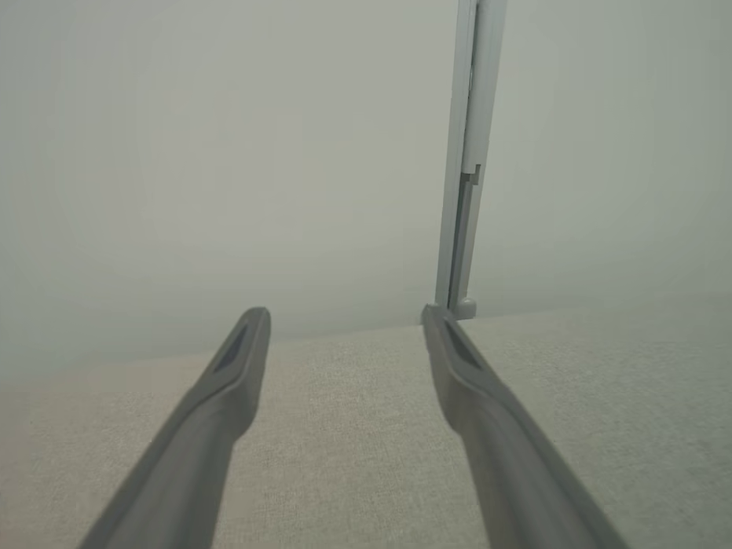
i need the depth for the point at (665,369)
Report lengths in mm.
367 mm.
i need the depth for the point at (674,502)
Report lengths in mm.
238 mm.
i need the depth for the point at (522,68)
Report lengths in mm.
637 mm.
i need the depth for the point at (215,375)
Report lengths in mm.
78 mm.
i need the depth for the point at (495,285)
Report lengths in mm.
804 mm.
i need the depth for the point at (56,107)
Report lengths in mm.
507 mm.
